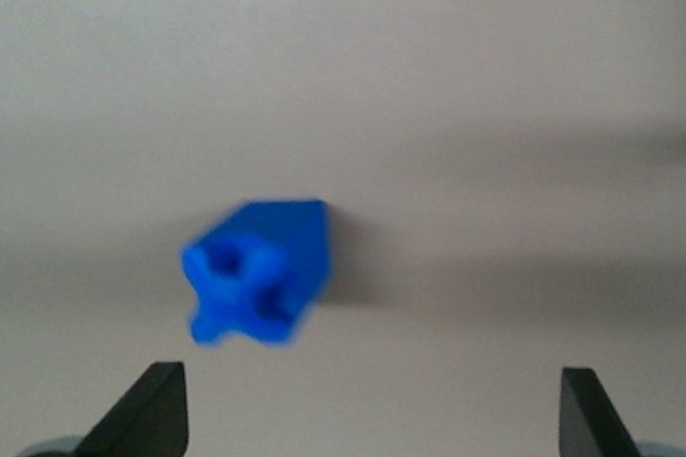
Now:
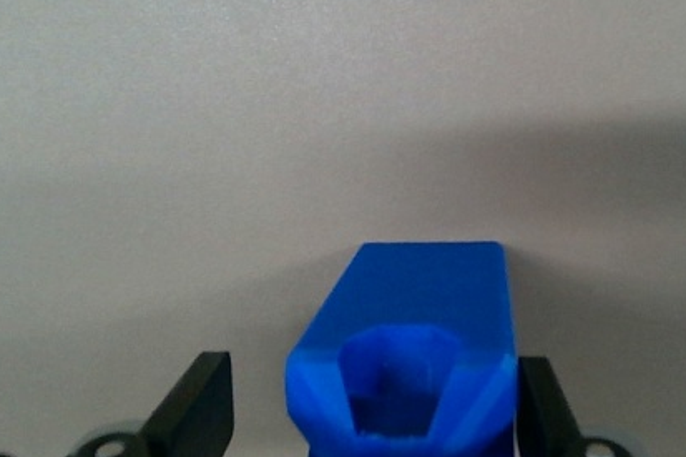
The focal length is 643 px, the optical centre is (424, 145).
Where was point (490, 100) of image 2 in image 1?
[323, 126]
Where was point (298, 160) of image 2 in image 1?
[211, 150]
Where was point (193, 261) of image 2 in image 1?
[146, 204]
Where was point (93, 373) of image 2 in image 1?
[82, 267]
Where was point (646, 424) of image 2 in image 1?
[402, 318]
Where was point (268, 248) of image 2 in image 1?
[191, 200]
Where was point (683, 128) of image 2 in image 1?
[429, 151]
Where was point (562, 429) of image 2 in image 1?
on the gripper
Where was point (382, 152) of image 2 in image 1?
[260, 150]
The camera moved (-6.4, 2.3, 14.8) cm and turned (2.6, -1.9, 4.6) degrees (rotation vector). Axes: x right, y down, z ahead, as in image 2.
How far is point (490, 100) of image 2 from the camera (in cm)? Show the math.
Match in image 1: (323, 126)
Lens distortion: small
With the camera's turn undone = (323, 126) rotated by (-2.6, 1.9, -4.6) degrees = (345, 162)
Parallax in x = 345 - 490 = -145 px
Pixels from centre = 345 - 424 = -79 px
Depth = (focal length * move right - pixels from centre * move ahead) / parallax = (643 * (-6.4) - (-79) * 14.8) / (-145) = (-4115.2 - (-1169.2)) / (-145) = -2946 / (-145) = 20.3 cm
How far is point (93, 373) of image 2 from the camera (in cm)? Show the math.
Match in image 1: (82, 267)
Lens distortion: small
With the camera's turn undone = (82, 267) rotated by (-2.6, 1.9, -4.6) degrees = (117, 321)
Parallax in y = 321 - 373 = -52 px
Pixels from centre = 321 - 145 = 176 px
Depth = (focal length * move down - pixels from centre * move ahead) / parallax = (643 * 2.3 - 176 * 14.8) / (-52) = (1478.9 - 2604.8) / (-52) = -1125.9 / (-52) = 21.7 cm
